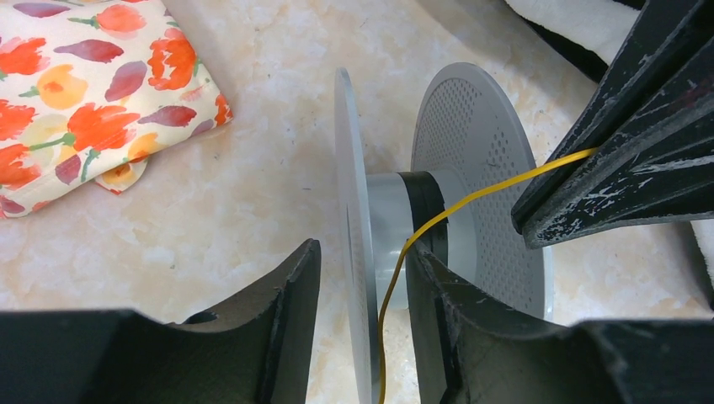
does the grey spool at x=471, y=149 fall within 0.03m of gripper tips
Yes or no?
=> No.
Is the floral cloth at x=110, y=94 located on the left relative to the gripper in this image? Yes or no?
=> Yes.
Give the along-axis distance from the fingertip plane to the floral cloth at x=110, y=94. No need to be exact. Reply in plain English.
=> The approach-axis offset between the TCP and the floral cloth at x=110, y=94 is 0.14m.
